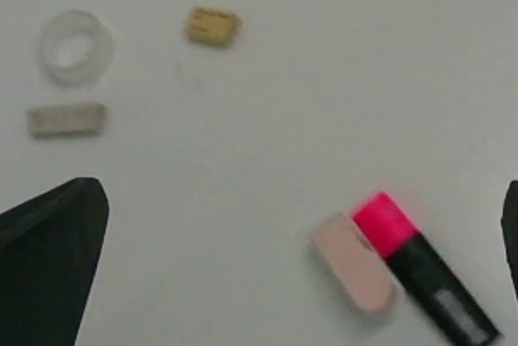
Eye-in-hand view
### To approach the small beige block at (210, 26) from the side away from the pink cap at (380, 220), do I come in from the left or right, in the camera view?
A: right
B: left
B

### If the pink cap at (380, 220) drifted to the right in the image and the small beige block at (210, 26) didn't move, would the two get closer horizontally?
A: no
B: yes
A

